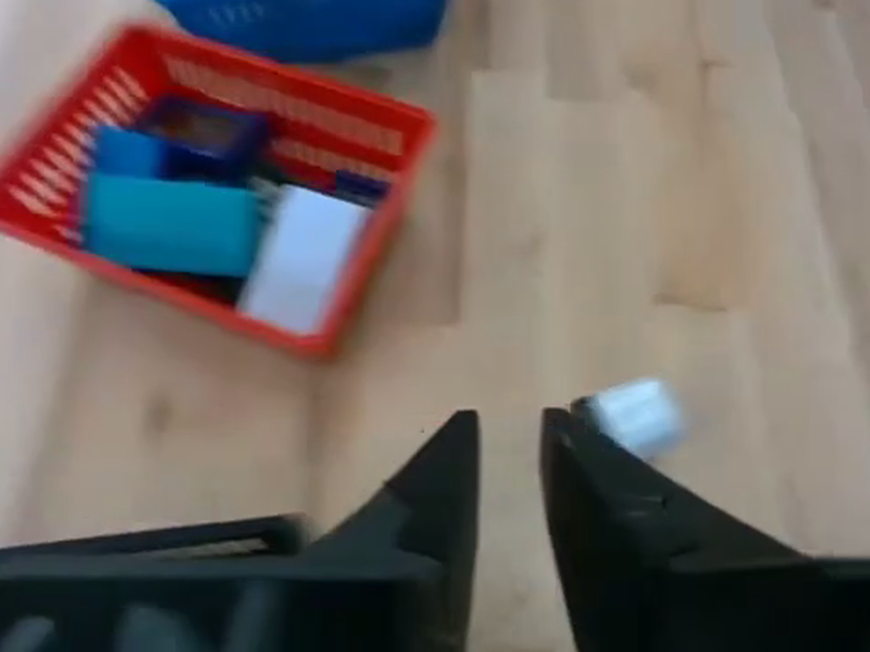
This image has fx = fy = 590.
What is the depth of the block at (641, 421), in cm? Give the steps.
True size ≈ 2.9 cm
Opposite edges: (622, 383), (657, 454)
Apparent size = √((657 − 622)² + (454 − 383)²) = 79 px
Depth = focal length × true size / apparent size = 590 × 2.9 / 79 = 21.7 cm
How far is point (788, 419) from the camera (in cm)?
25.4
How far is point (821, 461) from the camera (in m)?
0.247
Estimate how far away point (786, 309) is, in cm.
27.6
